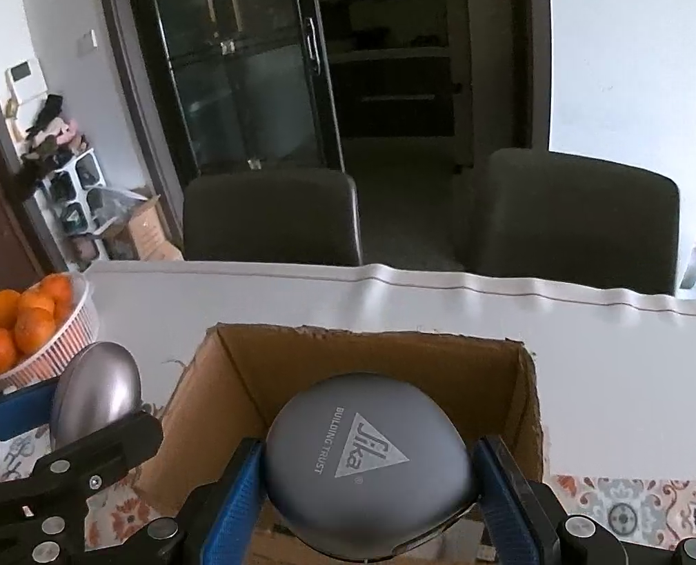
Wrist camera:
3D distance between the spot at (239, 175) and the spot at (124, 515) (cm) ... 57.1
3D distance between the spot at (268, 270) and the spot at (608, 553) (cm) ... 63.6
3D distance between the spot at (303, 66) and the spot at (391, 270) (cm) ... 107.2
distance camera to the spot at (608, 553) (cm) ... 5.5
